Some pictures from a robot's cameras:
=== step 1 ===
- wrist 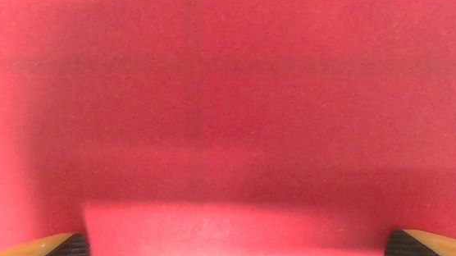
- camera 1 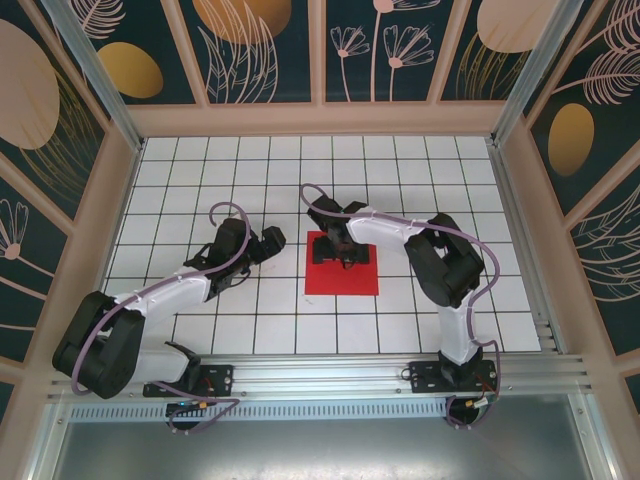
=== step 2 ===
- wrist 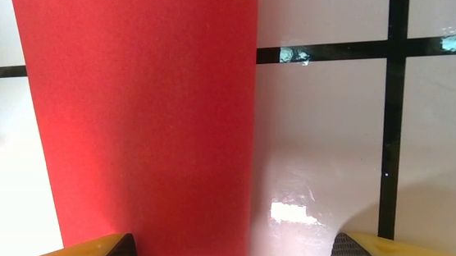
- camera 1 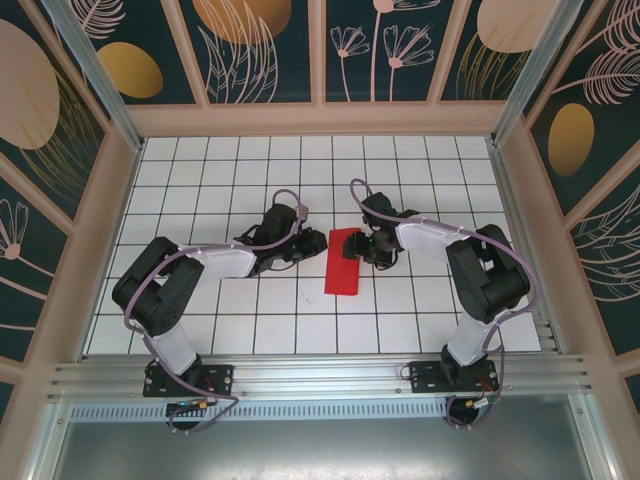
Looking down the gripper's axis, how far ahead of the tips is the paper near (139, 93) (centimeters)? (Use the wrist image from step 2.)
1.5 centimeters

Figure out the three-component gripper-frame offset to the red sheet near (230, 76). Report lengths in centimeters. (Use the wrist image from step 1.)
left: 0.2 centimeters, then up: 4.8 centimeters, then forward: 0.9 centimeters

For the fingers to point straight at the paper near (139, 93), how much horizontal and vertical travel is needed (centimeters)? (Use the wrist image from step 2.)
left: 2.7 centimeters, then up: 4.2 centimeters

